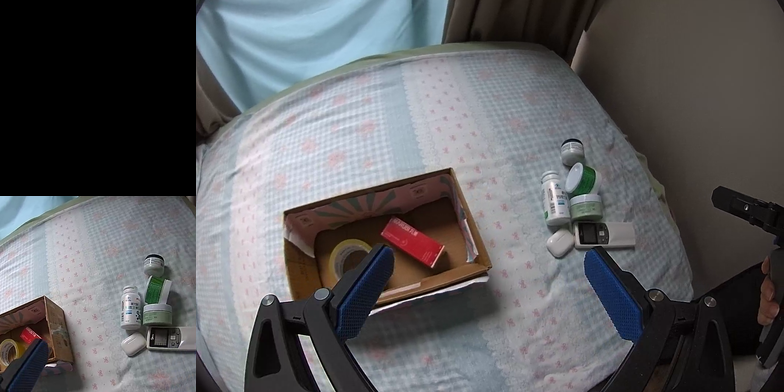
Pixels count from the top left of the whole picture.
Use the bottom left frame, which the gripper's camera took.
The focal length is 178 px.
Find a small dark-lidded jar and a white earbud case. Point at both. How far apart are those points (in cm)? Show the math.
Small dark-lidded jar: at (154, 265), depth ≈ 44.9 cm
White earbud case: at (133, 344), depth ≈ 40.9 cm
Gap across the image ≈ 20.0 cm
Depth gap = 44.9 - 40.9 = 4.0 cm
Total distance = sqrt(gap across the image^2 + depth gap^2) = sqrt(20.0^2 + 4.0^2) = 20.4 cm
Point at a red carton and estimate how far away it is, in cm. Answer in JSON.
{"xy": [28, 334], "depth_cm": 44.7}
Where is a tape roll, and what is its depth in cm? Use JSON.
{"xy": [8, 350], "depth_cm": 47.0}
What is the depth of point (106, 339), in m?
0.45
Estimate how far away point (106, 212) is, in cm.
64.7
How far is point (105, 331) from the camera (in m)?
0.46
